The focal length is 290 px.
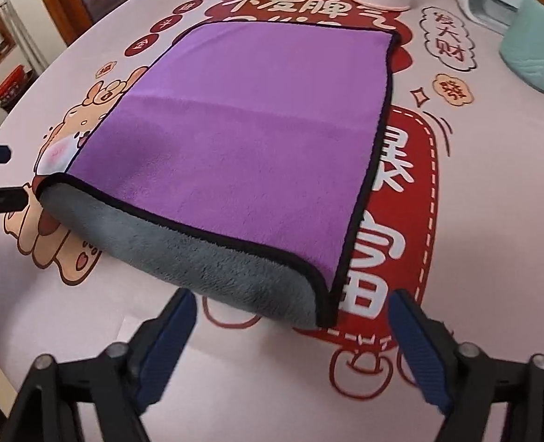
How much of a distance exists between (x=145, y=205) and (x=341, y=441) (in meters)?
0.221

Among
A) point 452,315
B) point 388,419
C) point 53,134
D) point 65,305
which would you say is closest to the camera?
point 388,419

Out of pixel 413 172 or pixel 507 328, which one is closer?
pixel 507 328

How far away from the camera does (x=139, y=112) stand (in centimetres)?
26.6

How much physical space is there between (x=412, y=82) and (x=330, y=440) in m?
0.325

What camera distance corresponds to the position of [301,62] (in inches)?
10.51

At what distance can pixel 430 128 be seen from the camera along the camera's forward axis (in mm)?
220

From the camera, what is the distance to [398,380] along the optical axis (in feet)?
0.476

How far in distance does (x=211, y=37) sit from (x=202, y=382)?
0.379 meters

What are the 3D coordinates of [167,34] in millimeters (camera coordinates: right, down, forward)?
(-169, -288, 354)

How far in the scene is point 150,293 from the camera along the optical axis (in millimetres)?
188

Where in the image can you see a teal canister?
(540, 42)

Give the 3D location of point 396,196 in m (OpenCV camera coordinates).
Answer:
(0.092, -0.018, 0.197)

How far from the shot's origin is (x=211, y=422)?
5.79 inches

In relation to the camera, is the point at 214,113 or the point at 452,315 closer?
the point at 452,315

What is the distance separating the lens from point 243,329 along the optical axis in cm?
17.2

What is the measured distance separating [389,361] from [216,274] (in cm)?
12.2

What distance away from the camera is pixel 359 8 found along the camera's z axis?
334 millimetres
